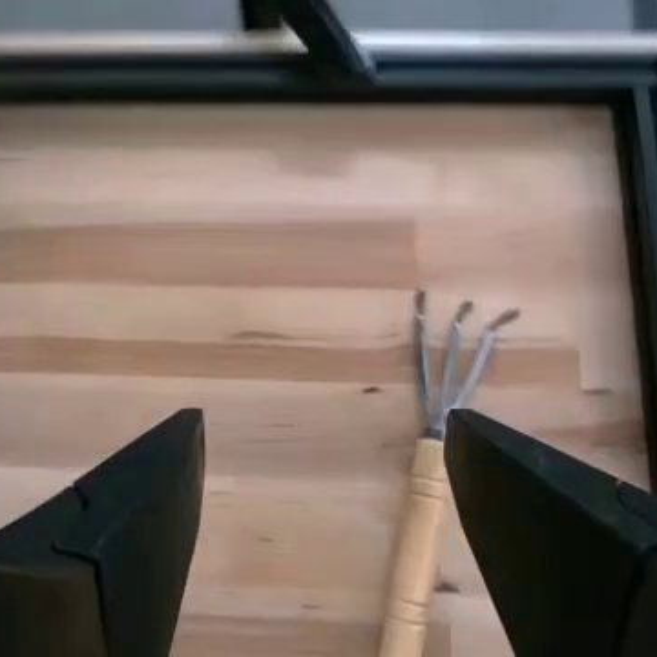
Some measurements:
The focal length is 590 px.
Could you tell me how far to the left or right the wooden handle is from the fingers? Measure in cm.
4.9 cm to the right.
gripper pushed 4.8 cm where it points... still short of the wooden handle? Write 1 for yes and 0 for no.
1
